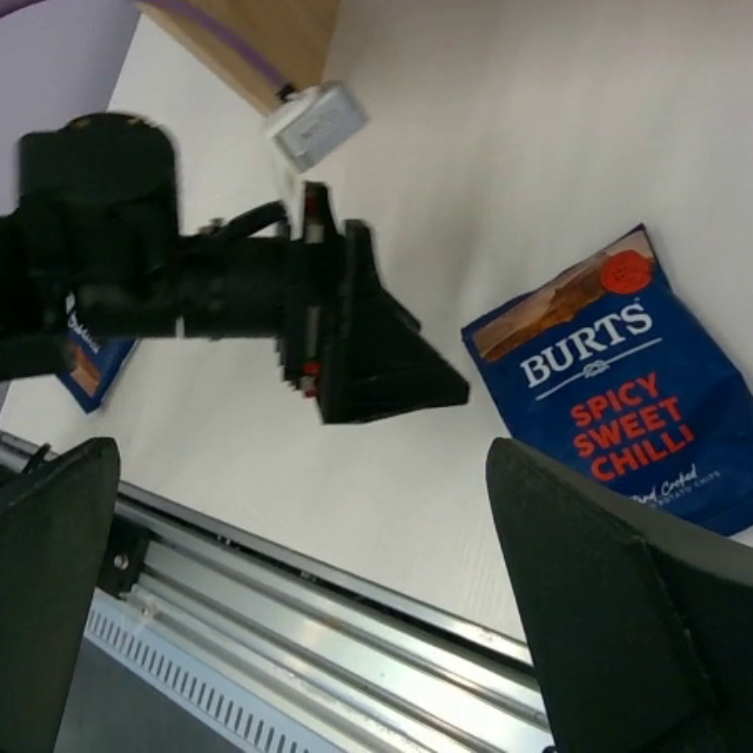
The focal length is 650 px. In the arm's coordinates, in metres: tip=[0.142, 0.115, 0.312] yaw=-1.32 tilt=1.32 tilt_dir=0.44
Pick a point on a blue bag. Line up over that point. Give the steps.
Blue bag: at (602, 371)
Where the gripper would land: (622, 550)
Offset right in the picture ≈ 0.013 m, after correcting for the viewing angle (in raw pixels, the point is left of the landing spot)
Offset up in the picture ≈ 0.099 m
Picture right, in the arm's axes = (cos(yaw), sin(yaw)) = (cos(-1.32), sin(-1.32)) = (0.248, -0.969)
Picture up, in the arm's axes = (-sin(yaw), cos(yaw)) = (0.969, 0.248)
Move = offset right × picture right + offset up × picture up = 0.013 × (0.248, -0.969) + 0.099 × (0.969, 0.248) = (0.099, 0.012) m
Target = tip + move = (0.142, 0.115) + (0.099, 0.012) = (0.241, 0.127) m
Distance to move = √(0.099² + 0.012²) = 0.100 m
Lined up before moving (within 0.02 m)? 0.100 ≥ 0.02, so no
